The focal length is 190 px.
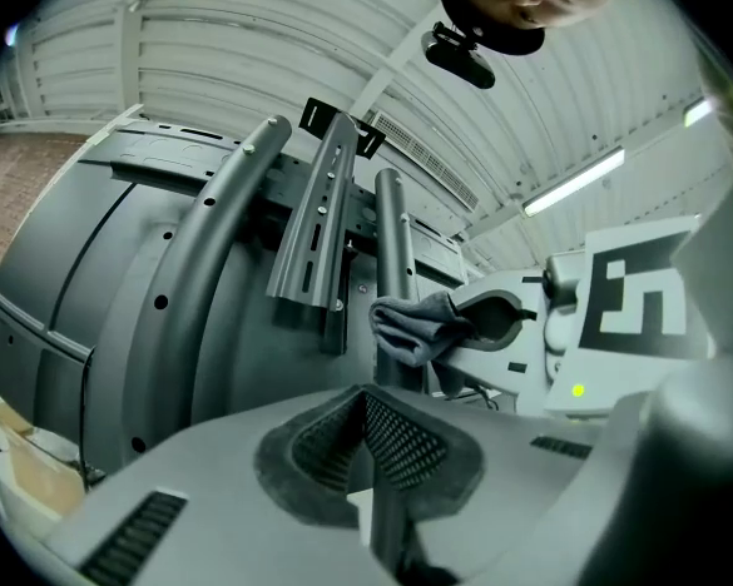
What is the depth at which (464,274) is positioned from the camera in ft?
1.331

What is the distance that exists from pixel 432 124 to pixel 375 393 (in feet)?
6.137

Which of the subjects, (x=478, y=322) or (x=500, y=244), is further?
(x=500, y=244)

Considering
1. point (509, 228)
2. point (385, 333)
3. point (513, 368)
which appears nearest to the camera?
point (513, 368)

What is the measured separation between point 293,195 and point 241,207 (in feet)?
0.326

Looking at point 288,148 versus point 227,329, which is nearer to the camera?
point 227,329

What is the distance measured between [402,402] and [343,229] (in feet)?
0.742

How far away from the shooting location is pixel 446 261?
382mm

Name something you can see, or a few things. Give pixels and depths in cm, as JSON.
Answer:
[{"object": "cloth", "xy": [411, 324], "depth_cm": 13.2}, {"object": "upright tube", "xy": [390, 264], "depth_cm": 22.7}]

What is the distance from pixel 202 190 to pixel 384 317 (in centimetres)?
19.9

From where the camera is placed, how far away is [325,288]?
0.669 ft

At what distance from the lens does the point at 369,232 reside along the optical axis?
281mm

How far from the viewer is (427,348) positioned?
12.9 cm

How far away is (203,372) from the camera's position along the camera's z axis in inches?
5.73

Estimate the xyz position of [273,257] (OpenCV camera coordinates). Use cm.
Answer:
(-12.7, -4.9, 24.1)

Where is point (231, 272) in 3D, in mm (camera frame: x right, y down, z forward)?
(-166, -25, 202)

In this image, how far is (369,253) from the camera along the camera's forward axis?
0.962 ft

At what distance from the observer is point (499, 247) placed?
248.6 centimetres
